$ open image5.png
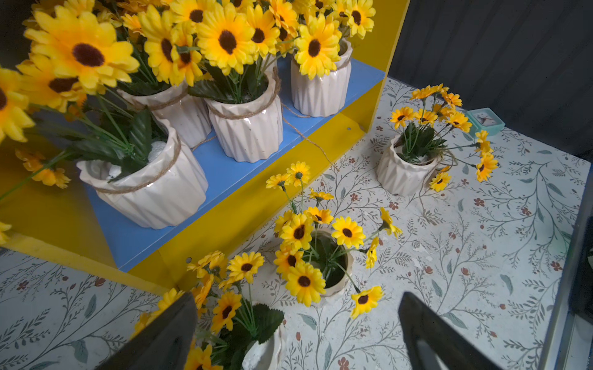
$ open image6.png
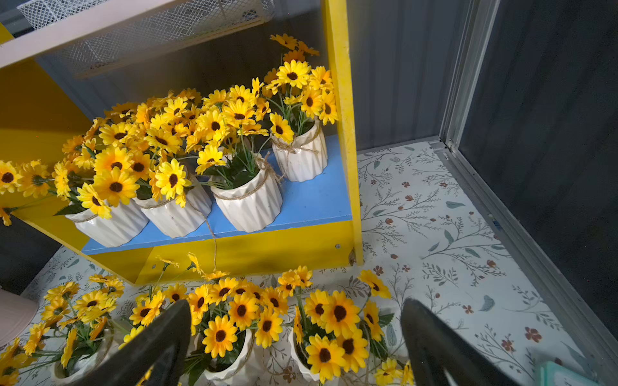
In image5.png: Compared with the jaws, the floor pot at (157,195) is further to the left in the image.
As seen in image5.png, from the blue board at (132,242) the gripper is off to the right.
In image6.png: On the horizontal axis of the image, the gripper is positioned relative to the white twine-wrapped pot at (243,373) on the right.
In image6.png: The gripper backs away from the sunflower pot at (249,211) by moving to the right.
